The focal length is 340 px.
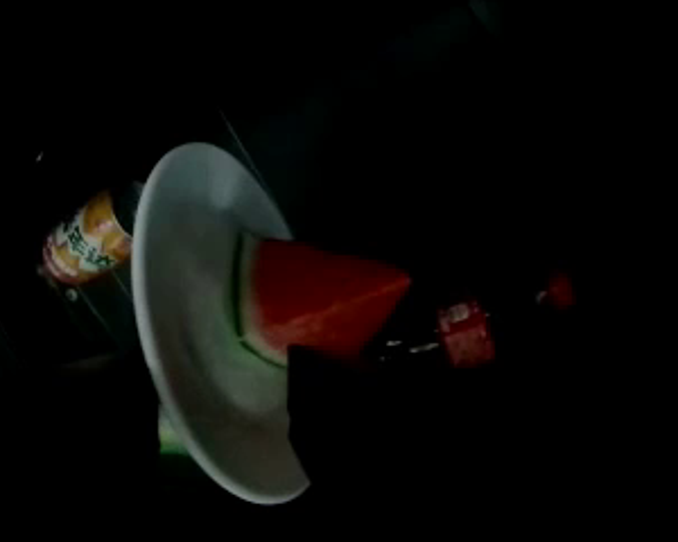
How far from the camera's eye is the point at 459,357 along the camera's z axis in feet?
0.78

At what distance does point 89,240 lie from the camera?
0.708 feet

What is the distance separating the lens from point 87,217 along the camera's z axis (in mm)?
209

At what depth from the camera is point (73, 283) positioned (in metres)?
0.25

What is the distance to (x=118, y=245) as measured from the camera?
221 millimetres

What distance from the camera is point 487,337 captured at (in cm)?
23.3

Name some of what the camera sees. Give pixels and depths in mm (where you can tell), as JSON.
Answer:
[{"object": "red watermelon wedge", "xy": [322, 294]}, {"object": "orange-labelled bottle", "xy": [91, 240], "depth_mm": 216}, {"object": "white plate", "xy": [200, 335]}, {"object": "red-capped bottle", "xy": [464, 335], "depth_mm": 233}]

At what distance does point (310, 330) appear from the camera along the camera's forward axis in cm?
13.9
